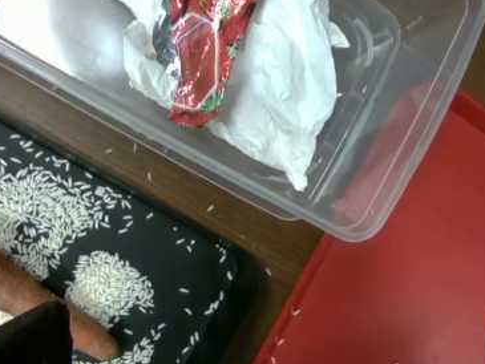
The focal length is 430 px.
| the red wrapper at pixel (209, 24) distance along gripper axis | 22.1 centimeters |
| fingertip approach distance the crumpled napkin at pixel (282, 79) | 22.9 centimeters |
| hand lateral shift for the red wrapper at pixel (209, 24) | left: 4.7 centimeters |
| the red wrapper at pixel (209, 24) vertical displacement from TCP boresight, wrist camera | up: 3.5 centimeters |
